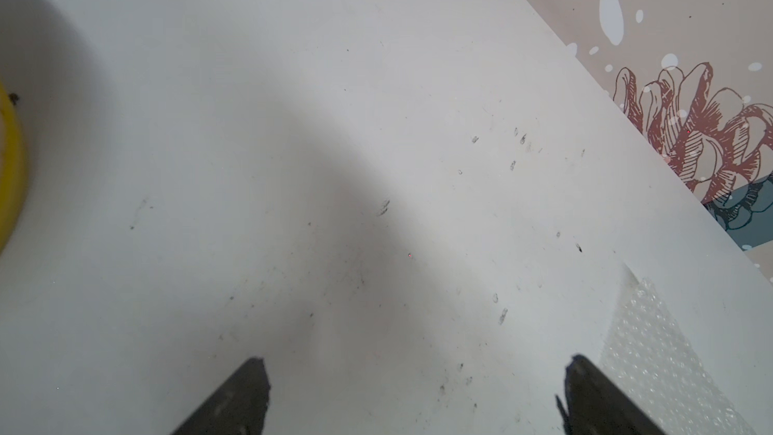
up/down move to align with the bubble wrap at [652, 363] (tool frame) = 16.0 centimeters down
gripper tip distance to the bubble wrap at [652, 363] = 27.3 centimeters
